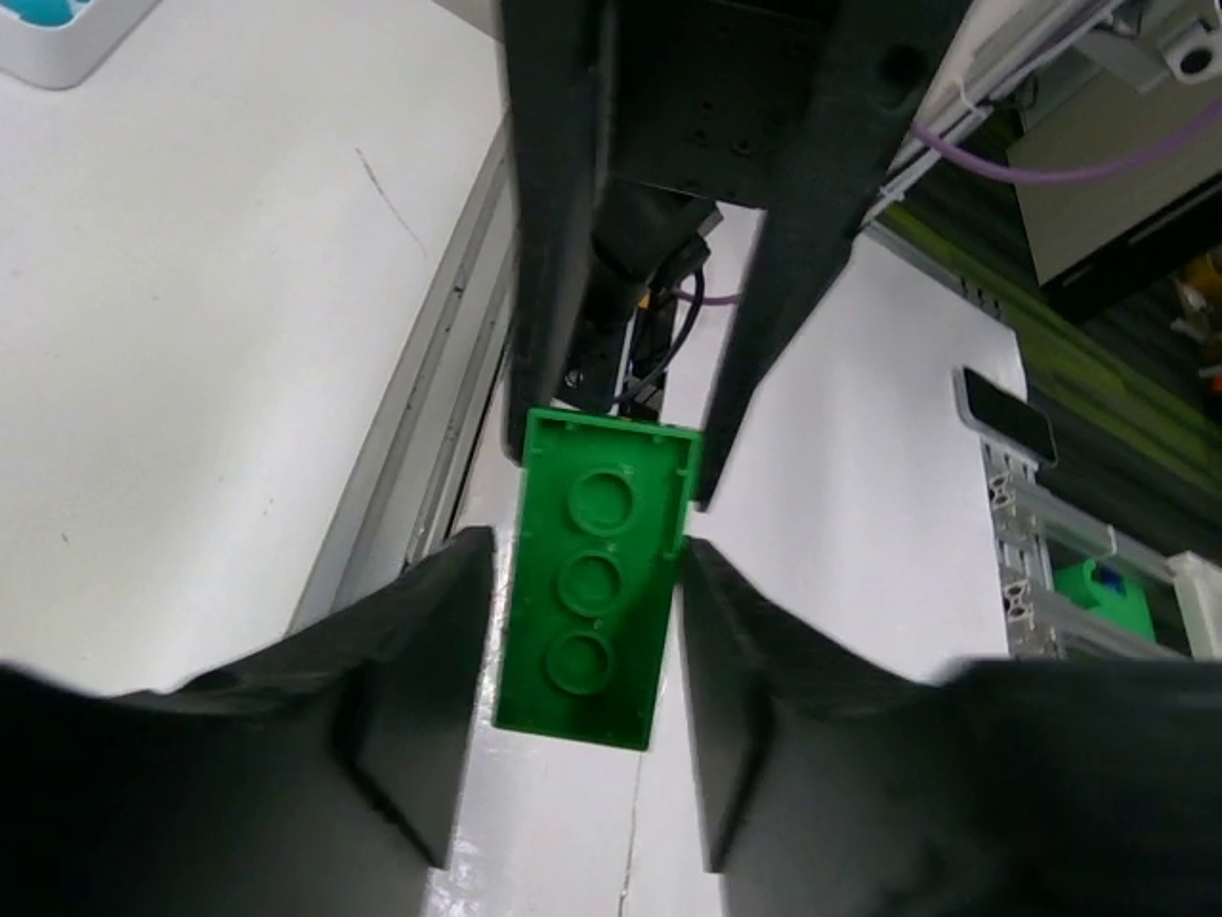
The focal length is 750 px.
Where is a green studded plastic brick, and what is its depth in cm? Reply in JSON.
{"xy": [608, 486], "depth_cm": 14.2}
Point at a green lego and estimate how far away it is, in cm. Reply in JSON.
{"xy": [1089, 583], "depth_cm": 74.5}
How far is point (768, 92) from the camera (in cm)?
15.1
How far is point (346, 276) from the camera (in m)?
0.489
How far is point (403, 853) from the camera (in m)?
0.092
